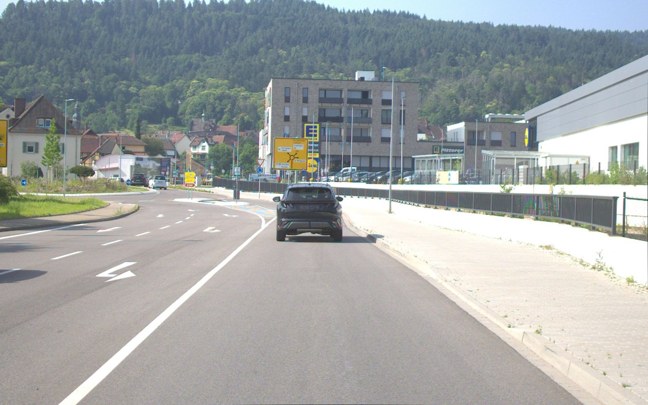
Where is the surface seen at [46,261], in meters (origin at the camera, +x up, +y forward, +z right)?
(-1.32, 24.47, -5.83)

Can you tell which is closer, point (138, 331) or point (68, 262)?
point (138, 331)

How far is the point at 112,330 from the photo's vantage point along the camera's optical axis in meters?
12.3

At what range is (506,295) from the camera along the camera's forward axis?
651 inches

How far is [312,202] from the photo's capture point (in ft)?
104

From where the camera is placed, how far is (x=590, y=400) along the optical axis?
863cm

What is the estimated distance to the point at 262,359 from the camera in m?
10.4

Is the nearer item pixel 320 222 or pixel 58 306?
pixel 58 306

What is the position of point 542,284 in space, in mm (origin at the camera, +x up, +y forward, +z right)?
(-1354, 18255, 3490)

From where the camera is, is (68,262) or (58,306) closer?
(58,306)

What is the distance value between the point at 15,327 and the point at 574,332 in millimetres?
6031

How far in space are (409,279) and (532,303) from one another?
4.73 metres

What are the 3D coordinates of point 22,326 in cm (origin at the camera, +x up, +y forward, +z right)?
(-139, 1268, -329)

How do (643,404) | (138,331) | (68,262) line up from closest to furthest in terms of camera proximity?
(643,404) → (138,331) → (68,262)

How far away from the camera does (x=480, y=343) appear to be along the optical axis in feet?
38.4

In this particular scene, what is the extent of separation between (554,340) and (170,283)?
343 inches

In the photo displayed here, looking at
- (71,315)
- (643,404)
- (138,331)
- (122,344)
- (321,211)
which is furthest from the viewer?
(321,211)

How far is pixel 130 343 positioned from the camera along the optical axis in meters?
11.5

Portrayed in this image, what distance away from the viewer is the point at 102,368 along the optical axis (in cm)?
977

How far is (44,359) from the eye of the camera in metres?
10.3

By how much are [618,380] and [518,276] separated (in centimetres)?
1088

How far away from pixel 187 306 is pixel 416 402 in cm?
697

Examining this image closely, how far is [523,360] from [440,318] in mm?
3463
